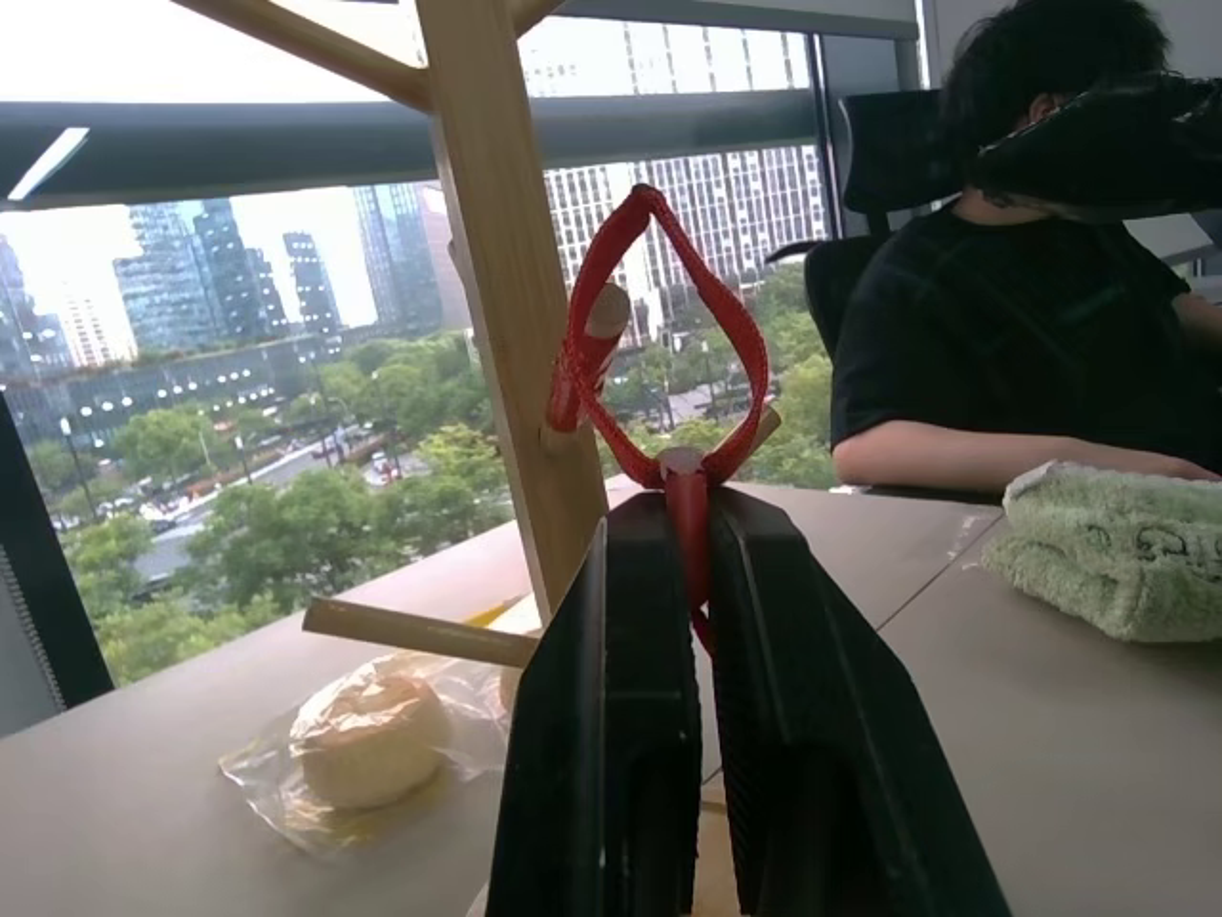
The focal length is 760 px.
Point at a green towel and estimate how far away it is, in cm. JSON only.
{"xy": [1125, 547], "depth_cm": 33.9}
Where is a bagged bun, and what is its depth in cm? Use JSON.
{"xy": [361, 734], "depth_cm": 33.8}
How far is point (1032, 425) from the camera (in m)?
0.865
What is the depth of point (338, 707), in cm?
35.6
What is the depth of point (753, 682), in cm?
6.4
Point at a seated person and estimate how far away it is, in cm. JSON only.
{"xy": [995, 325], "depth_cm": 85.9}
